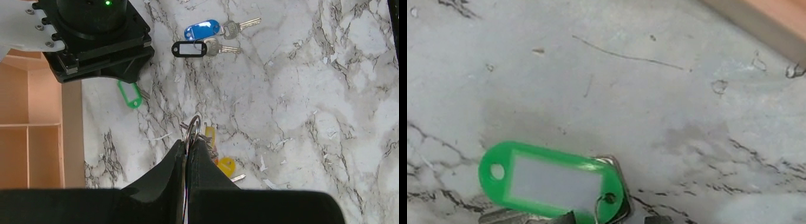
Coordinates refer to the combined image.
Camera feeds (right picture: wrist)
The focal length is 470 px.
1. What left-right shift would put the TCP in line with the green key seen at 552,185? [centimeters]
It comes to 1.9 centimeters left.
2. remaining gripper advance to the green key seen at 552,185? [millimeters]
The green key seen at 552,185 is 12 millimeters ahead.
